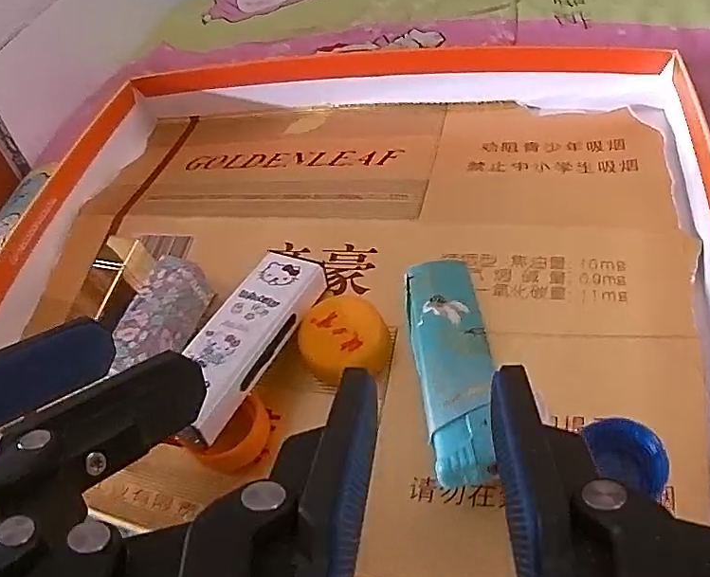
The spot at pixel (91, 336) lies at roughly 156 mm from the camera.
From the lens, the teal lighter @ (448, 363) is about 161 mm away.
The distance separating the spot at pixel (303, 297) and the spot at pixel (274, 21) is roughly 283 mm.
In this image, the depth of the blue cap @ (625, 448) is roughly 146 mm.
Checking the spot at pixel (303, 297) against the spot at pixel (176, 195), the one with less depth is the spot at pixel (303, 297).
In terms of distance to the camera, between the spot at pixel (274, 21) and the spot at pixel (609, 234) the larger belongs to the spot at pixel (274, 21).
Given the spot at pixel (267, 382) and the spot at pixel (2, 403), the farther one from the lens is the spot at pixel (267, 382).
